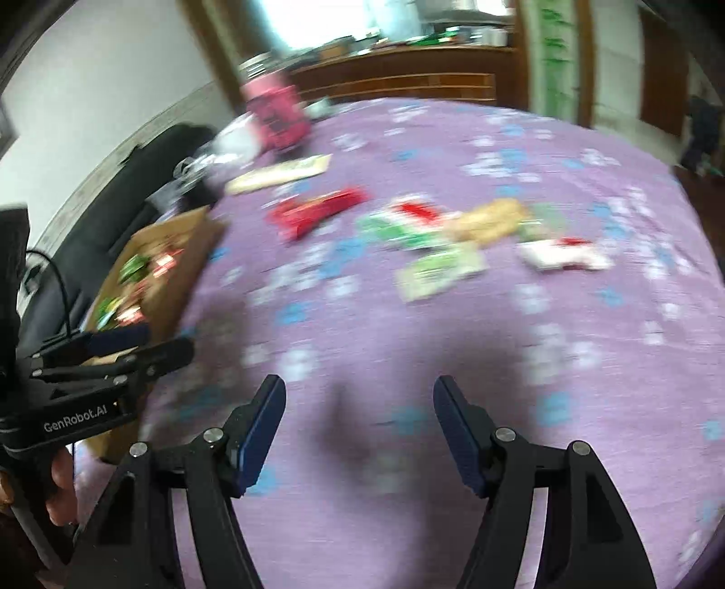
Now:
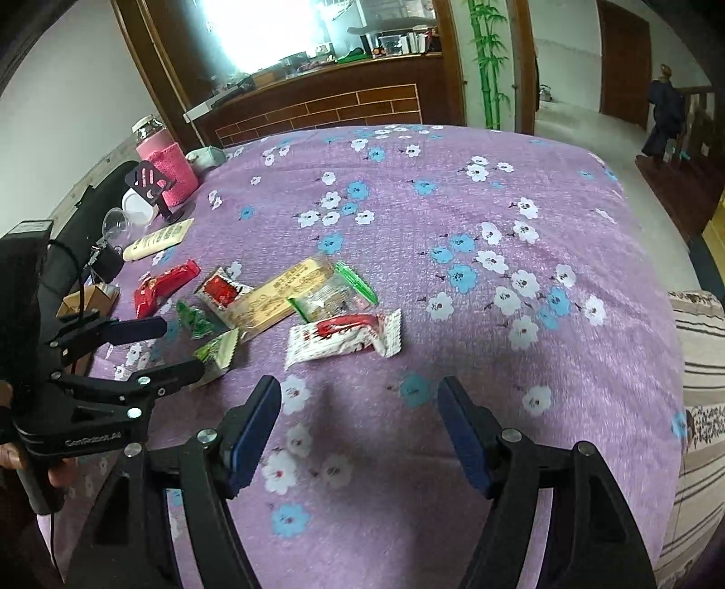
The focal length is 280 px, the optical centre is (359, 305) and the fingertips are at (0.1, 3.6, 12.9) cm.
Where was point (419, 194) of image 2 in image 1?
[564, 168]
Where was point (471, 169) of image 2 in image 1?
[590, 157]
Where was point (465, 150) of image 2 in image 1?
[580, 141]
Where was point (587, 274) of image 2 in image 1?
[677, 243]
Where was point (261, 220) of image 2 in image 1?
[423, 164]
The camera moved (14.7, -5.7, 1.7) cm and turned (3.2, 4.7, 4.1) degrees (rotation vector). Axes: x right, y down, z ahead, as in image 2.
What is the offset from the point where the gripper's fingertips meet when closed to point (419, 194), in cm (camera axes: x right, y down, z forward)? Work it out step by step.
Match in image 1: (564, 168)
Lens distortion: too large to triangulate
Depth by eye ~ 23.5 cm
Right of the camera ~ 5.4 cm
Down from the camera ~ -10.0 cm
Offset = (right, down, depth) - fingertips = (5.4, -10.0, 23.5) - (0.1, 3.6, 12.9) = (5.3, -13.6, 10.6) cm
Between the fingers? no
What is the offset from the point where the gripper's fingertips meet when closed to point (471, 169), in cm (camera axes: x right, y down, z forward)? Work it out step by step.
Match in image 1: (590, 157)
Lens distortion: too large to triangulate
Depth by eye ~ 23.6 cm
Right of the camera ~ 11.0 cm
Down from the camera ~ -13.4 cm
Offset = (right, down, depth) - fingertips = (11.0, -13.4, 23.6) - (0.1, 3.6, 12.9) = (10.9, -17.0, 10.7) cm
Between the fingers? no
